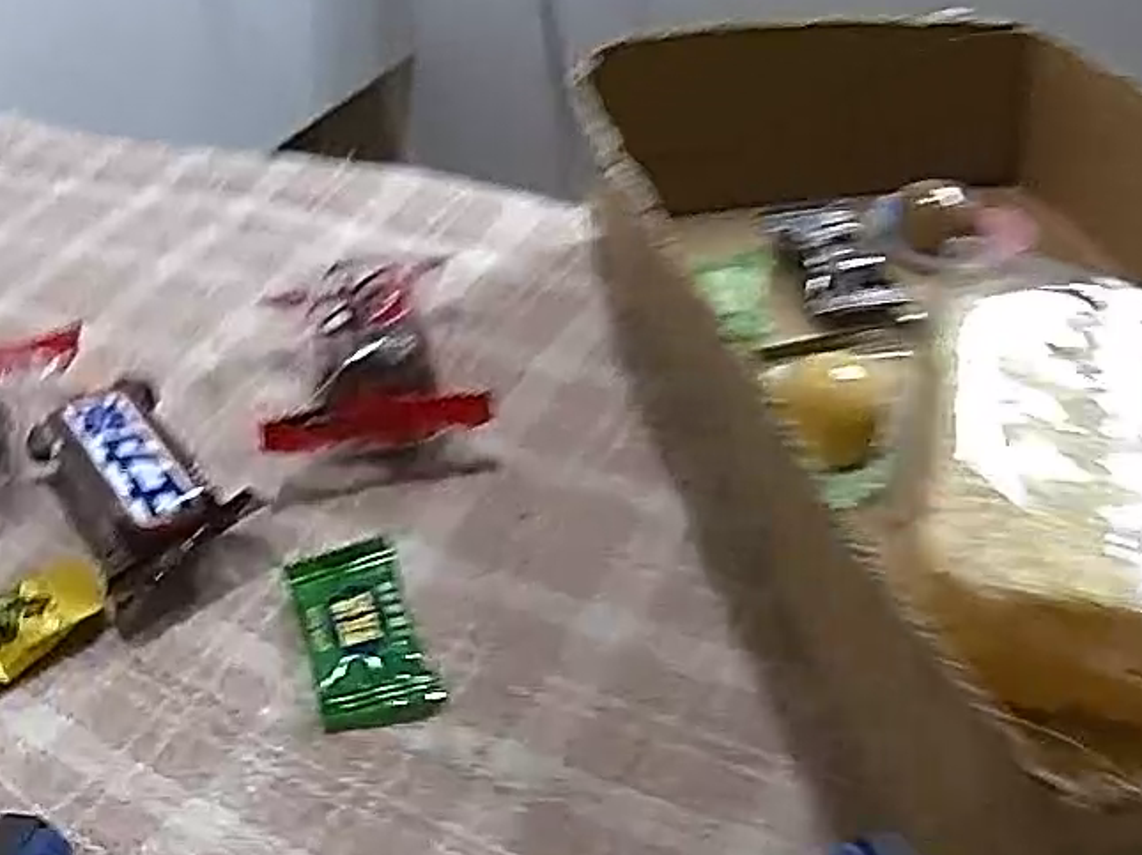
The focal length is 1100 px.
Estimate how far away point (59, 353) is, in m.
0.295
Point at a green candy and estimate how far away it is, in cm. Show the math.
Location: (347, 597)
Edge pixels: (308, 655), (411, 623)
Size in pixels = √((411 − 308)² + (655 − 623)²) = 108 px
True size ≈ 2.2 cm
Distance from the camera = focal length × true size / size in pixels = 1100 × 2.2 / 108 = 22.4 cm
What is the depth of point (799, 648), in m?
0.212
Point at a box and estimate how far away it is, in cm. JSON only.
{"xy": [712, 124], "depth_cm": 30.7}
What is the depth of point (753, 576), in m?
0.228
